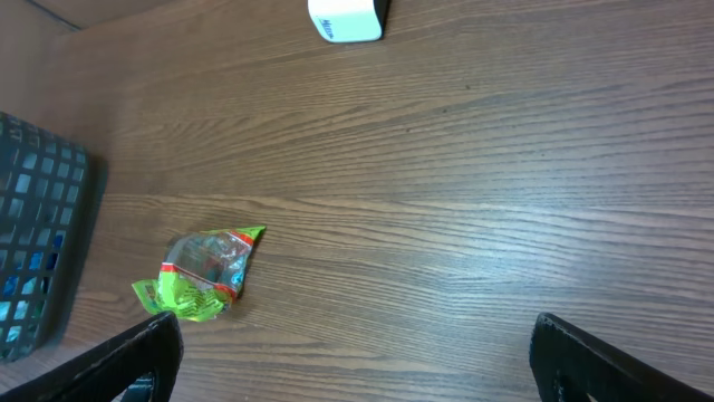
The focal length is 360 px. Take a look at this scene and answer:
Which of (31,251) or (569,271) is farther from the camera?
(31,251)

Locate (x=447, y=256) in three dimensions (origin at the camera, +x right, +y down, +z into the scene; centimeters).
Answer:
(9.6, 5.8, 36.9)

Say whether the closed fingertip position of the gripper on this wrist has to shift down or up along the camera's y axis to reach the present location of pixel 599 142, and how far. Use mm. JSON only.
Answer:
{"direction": "up", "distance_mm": 88}

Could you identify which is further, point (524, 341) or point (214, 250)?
point (214, 250)

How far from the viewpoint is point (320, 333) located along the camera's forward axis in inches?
16.08

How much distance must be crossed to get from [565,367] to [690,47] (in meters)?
0.393

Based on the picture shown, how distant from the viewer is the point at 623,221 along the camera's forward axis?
0.313m

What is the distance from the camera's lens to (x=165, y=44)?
0.661 meters

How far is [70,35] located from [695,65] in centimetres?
111.2

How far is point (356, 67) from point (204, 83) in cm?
27.5

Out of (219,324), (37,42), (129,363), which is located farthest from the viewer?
(37,42)

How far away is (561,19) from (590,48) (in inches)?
1.80

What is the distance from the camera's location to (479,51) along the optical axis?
15.91 inches

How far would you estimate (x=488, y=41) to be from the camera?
40.2 cm

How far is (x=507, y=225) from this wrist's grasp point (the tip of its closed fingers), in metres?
0.298

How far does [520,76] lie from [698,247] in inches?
8.52

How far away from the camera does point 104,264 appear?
595 mm

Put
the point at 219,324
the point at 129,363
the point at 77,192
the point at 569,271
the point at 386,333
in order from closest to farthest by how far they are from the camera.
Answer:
the point at 129,363 < the point at 569,271 < the point at 386,333 < the point at 219,324 < the point at 77,192

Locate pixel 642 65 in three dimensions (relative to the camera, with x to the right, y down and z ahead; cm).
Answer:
(26.9, -12.5, 33.4)

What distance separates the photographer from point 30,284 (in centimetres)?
53.9

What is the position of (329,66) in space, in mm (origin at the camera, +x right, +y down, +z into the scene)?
(-32, -179, 488)

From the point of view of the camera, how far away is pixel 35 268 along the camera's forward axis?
21.34 inches

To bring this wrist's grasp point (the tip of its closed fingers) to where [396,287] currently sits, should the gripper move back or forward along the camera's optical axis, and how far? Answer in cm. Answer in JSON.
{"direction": "forward", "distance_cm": 28.9}

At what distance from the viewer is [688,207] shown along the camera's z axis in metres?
0.297

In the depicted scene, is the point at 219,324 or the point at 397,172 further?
the point at 219,324

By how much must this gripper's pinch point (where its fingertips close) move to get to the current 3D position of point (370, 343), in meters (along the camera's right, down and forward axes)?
(0.019, 0.118, 0.287)

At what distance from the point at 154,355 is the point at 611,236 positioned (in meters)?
0.358
